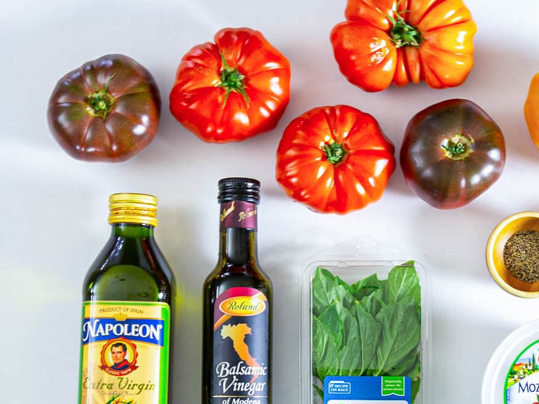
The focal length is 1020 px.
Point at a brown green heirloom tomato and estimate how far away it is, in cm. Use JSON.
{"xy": [104, 110], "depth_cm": 75.7}
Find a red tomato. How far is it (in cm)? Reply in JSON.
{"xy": [232, 86], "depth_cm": 75.5}
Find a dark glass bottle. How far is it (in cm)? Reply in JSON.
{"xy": [236, 346], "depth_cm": 74.0}
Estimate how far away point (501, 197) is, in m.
0.800
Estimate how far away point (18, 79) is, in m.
0.817
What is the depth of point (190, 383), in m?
0.785
